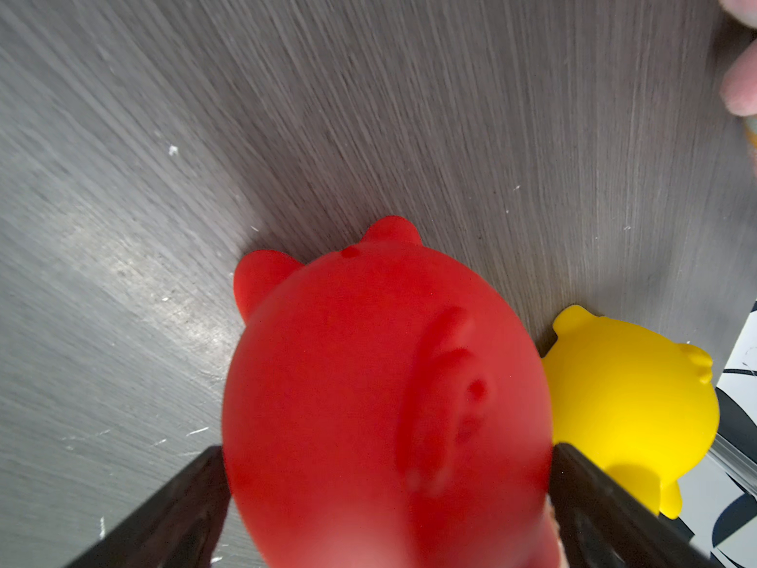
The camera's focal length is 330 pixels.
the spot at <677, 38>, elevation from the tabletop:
0 cm
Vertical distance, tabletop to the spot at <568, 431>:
6 cm
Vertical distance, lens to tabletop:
13 cm
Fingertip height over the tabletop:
8 cm
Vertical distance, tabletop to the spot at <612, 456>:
8 cm
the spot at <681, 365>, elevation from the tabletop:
7 cm
